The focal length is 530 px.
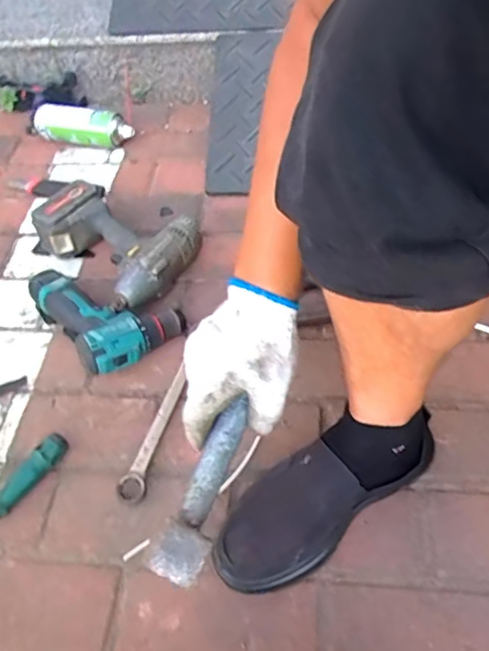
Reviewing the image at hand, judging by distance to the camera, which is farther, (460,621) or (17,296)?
(17,296)

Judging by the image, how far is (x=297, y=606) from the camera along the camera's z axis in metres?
0.511

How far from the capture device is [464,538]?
1.761 feet

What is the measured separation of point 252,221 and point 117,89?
2.584 feet

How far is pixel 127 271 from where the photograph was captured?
73.5 centimetres

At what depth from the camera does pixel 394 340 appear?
375 mm

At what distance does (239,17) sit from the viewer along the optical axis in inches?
38.10

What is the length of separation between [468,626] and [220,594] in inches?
9.12

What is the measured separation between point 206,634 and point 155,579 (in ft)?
0.240

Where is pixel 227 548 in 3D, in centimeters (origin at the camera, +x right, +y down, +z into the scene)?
(-1.6, 20.9, 49.9)

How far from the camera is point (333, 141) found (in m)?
0.261

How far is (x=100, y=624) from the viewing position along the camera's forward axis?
516 millimetres

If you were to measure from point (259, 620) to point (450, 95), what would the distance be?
0.478m

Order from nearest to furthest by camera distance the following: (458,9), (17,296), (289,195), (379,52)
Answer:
(458,9)
(379,52)
(289,195)
(17,296)

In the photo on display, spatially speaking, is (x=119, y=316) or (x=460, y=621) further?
(x=119, y=316)

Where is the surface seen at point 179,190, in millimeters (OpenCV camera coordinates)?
(-114, -238, 934)

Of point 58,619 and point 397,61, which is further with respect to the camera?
point 58,619

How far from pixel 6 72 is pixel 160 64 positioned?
12.78 inches

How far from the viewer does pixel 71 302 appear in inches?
28.39

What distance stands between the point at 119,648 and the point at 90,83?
3.259 feet

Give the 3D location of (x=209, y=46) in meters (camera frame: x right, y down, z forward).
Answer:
(-0.064, -0.510, 0.965)

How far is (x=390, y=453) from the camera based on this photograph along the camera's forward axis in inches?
19.58

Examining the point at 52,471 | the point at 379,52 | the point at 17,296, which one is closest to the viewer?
the point at 379,52
